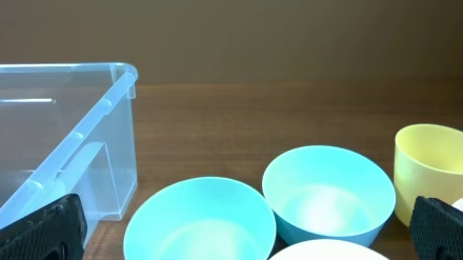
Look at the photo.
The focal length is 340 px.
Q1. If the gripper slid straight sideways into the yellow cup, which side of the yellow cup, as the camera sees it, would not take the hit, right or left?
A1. right

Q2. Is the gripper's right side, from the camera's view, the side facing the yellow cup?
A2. yes

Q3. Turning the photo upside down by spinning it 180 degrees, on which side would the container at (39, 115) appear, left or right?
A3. right

